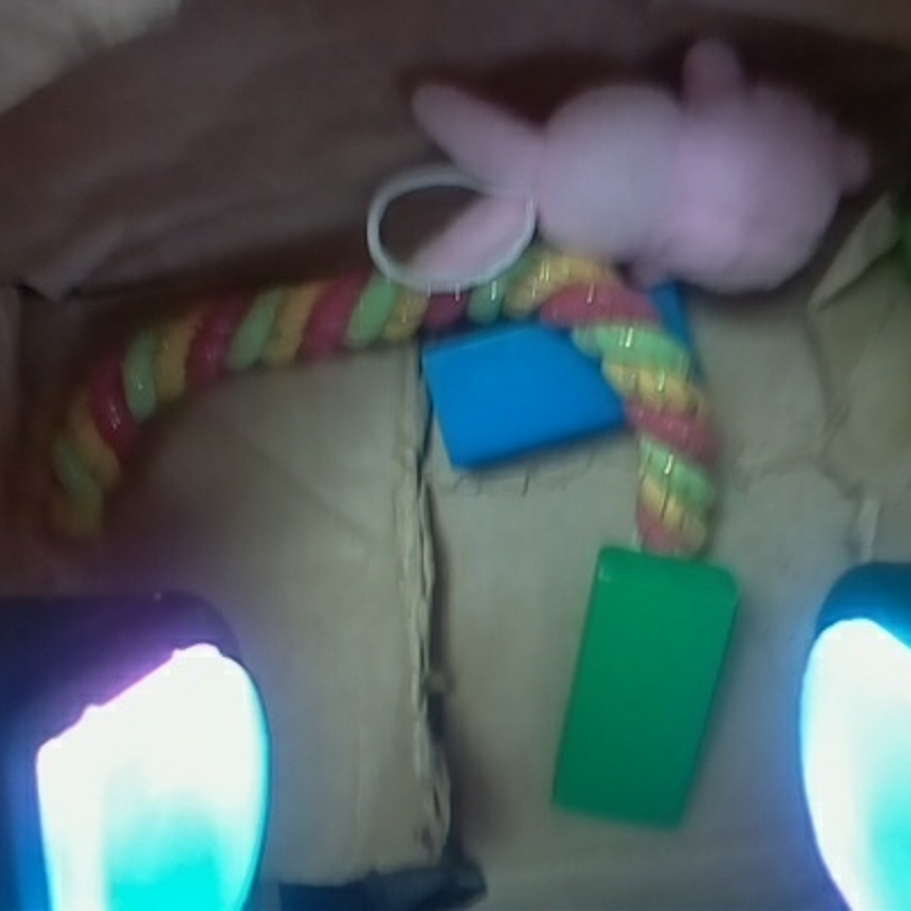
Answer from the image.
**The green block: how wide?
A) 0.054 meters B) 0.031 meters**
B) 0.031 meters

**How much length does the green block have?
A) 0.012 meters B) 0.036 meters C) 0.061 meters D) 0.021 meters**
C) 0.061 meters

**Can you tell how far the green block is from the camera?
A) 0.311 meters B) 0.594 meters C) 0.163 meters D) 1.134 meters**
C) 0.163 meters

